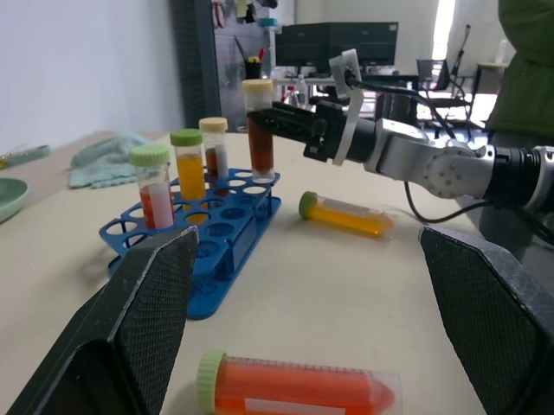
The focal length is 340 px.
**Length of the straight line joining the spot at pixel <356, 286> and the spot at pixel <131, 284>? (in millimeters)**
270 millimeters.

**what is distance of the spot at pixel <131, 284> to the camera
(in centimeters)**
6.5 centimeters.

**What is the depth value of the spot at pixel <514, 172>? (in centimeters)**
33.8 centimeters.

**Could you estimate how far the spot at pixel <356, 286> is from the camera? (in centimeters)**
31.1 centimeters.

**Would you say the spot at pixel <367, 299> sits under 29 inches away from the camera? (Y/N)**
Y.

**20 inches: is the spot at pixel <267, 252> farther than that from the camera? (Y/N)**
N.

